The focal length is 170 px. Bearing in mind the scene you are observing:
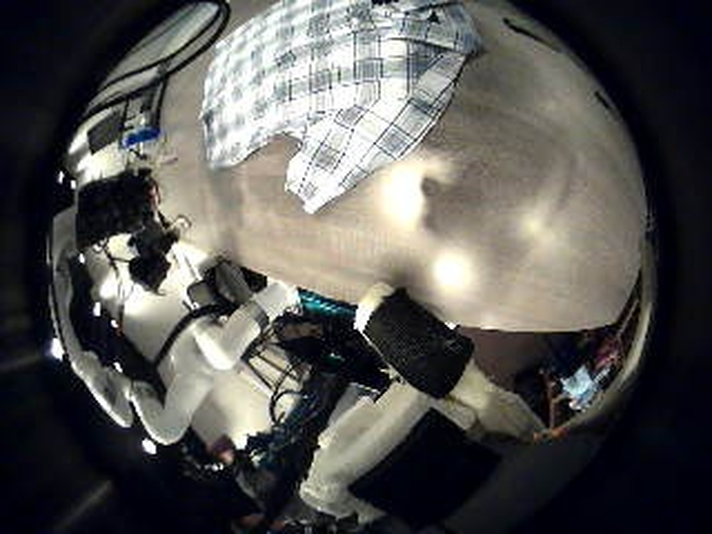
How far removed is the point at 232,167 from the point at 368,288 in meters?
0.38

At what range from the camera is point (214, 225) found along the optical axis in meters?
0.42

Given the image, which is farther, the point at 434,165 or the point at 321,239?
the point at 321,239

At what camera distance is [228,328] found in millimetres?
358

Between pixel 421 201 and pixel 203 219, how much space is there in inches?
25.04

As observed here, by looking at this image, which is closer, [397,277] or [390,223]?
[390,223]

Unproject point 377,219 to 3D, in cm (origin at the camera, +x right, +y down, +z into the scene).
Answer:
(3.7, -6.0, 22.5)

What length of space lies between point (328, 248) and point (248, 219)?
0.21 metres

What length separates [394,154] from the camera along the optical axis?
0.17 meters

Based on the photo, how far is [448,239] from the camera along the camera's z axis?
0.20 meters

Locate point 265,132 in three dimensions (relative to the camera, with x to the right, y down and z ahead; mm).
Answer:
(-131, -203, 200)

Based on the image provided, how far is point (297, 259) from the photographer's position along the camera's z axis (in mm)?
328

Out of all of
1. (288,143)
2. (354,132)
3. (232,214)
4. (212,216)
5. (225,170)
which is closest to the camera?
(354,132)

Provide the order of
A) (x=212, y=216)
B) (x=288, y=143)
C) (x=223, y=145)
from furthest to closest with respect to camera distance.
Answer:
(x=212, y=216) > (x=223, y=145) > (x=288, y=143)

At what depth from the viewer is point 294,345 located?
19.86 inches

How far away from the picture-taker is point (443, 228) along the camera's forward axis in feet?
0.63

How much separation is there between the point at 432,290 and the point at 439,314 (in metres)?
0.05

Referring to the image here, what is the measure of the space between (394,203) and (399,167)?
0.147ft

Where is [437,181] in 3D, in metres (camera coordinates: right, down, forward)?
(0.102, -0.095, 0.170)

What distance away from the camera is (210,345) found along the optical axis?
0.31 m

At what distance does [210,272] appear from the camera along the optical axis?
4.283ft

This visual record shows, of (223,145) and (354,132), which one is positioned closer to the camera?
(354,132)

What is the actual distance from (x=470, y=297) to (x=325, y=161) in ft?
0.95
